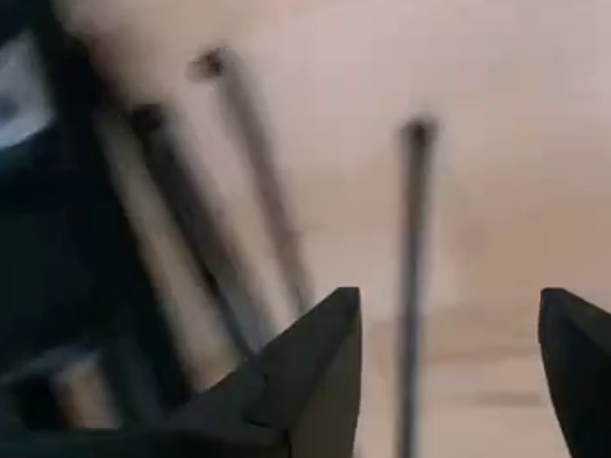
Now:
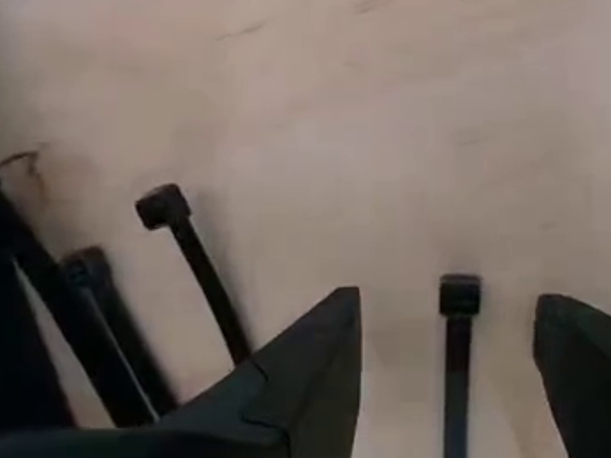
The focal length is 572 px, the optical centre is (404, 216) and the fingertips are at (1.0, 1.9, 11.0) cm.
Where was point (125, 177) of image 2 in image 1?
[180, 45]
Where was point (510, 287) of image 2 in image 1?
[459, 122]
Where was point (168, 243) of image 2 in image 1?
[209, 95]
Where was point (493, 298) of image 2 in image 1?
[447, 130]
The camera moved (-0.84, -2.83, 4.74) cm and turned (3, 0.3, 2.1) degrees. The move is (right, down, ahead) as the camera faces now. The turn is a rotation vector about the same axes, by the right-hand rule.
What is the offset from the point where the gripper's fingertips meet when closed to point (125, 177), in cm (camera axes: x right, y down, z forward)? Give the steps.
Same point in image 1: (180, 45)
Lens distortion: small
Corrected for the turn = (180, 45) rotated by (-3, -0.3, -2.1) degrees = (174, 85)
Shift in y = 85 - 177 = -92 px
Pixels from centre = 85 - 216 = -131 px
Depth = (focal length * move down - pixels from centre * move ahead) / shift = (572 * (-2.83) - (-131) * 4.74) / (-92) = (-1618.76 - (-620.94)) / (-92) = -997.82 / (-92) = 10.8 cm
Right of the camera = (x - centre x) * depth / focal length = (125 - 404) * 10.8 / 572 = -5.3 cm
Down from the camera = (y - centre y) * depth / focal length = (177 - 216) * 10.8 / 572 = -0.7 cm
Offset = (right, down, depth) - fingertips = (-5.3, -0.7, 10.8) - (1.0, 1.9, 11.0) = (-6.3, -2.6, -0.2) cm
Is that point where the fingertips would close? no
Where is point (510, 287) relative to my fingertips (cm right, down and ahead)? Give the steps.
Same point in image 1: (459, 122)
Lens distortion: small
Corrected for the turn = (459, 122) rotated by (-3, -0.3, -2.1) degrees = (453, 151)
Shift in y = 151 - 287 = -136 px
Pixels from centre = 151 - 216 = -65 px
Depth = (focal length * move down - pixels from centre * move ahead) / shift = (572 * (-2.83) - (-65) * 4.74) / (-136) = (-1618.76 - (-308.1)) / (-136) = -1310.66 / (-136) = 9.6 cm
Right of the camera = (x - centre x) * depth / focal length = (510 - 404) * 9.6 / 572 = 1.8 cm
Down from the camera = (y - centre y) * depth / focal length = (287 - 216) * 9.6 / 572 = 1.2 cm
Offset = (right, down, depth) - fingertips = (1.8, 1.2, 9.6) - (1.0, 1.9, 11.0) = (0.8, -0.7, -1.4) cm
Is that point where the fingertips would close? maybe
